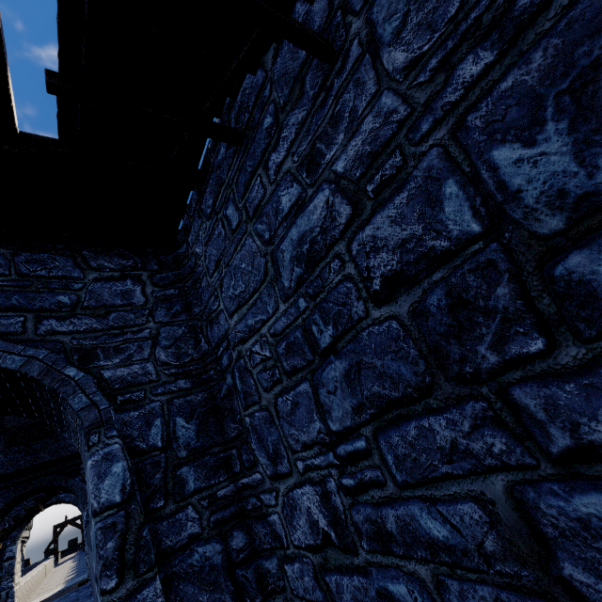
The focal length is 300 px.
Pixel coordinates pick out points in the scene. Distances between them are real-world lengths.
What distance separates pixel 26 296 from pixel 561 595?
18.5 feet

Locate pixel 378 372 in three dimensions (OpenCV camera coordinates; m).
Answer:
(0.55, 0.51, 2.14)

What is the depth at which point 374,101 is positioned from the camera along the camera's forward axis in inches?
79.9

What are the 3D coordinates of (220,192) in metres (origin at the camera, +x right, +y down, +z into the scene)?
(-1.07, -1.45, 4.00)

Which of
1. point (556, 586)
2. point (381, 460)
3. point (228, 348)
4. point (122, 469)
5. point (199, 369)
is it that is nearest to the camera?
point (556, 586)

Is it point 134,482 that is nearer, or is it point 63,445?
point 134,482

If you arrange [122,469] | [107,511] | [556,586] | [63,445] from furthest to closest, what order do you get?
[63,445]
[122,469]
[107,511]
[556,586]

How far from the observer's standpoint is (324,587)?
9.14 feet

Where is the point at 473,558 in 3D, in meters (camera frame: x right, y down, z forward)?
(0.98, 1.45, 1.70)

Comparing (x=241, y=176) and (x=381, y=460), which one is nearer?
(x=381, y=460)

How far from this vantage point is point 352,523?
2.44m

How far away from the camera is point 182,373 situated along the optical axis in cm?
444

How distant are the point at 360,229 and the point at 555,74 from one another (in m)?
1.20

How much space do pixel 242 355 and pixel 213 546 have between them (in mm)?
2248

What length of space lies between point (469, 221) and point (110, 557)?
13.8 ft

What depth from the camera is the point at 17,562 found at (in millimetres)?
15484

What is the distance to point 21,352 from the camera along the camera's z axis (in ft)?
11.6

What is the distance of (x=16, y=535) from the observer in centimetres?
1549

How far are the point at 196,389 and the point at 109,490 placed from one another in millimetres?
1480

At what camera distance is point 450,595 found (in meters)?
1.83

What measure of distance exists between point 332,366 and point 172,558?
295 cm

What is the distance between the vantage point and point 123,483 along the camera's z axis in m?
3.25
